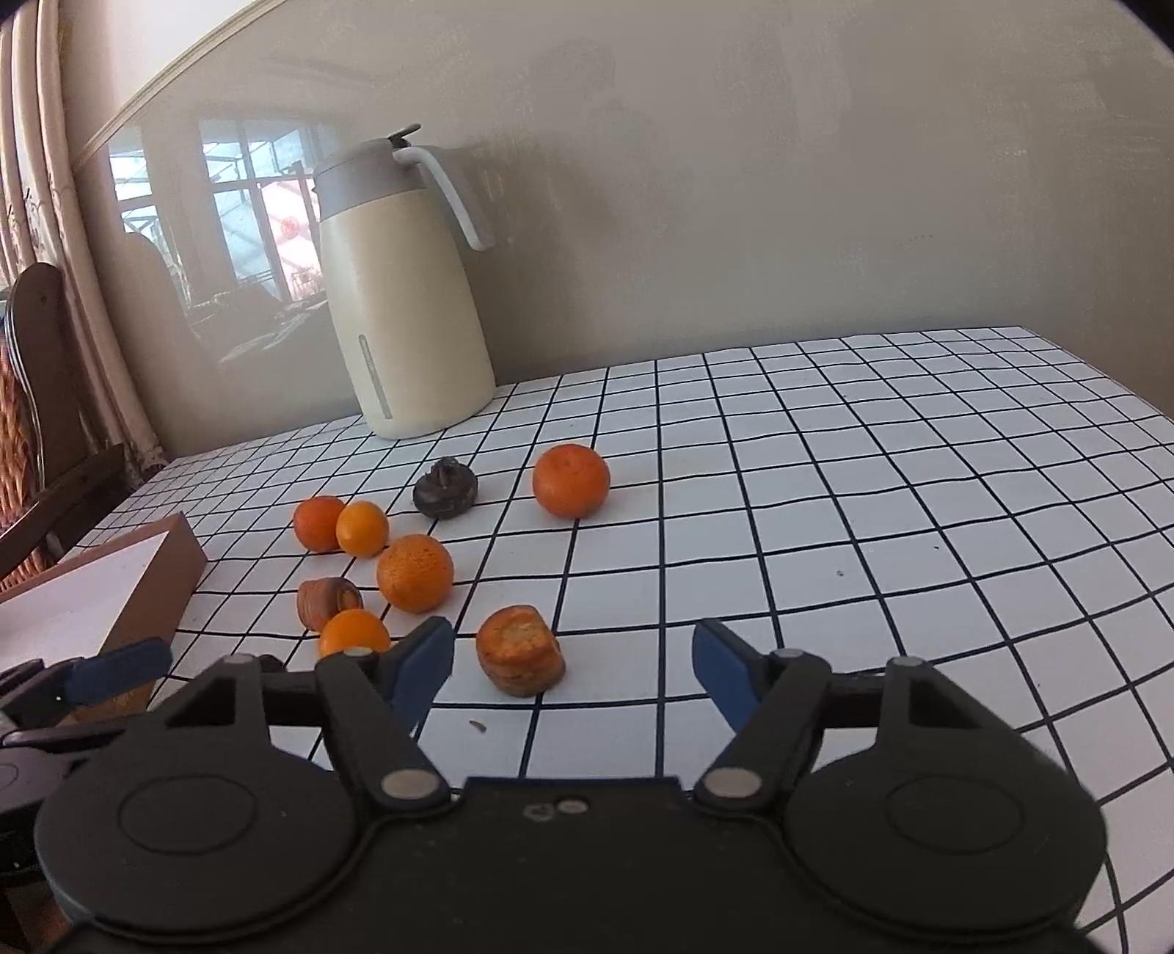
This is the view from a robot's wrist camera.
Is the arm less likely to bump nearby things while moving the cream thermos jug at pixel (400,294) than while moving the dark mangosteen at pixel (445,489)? no
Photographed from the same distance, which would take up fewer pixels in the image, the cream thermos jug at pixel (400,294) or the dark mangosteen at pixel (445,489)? the dark mangosteen
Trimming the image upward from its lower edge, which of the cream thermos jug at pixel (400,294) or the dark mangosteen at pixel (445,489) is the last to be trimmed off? the cream thermos jug
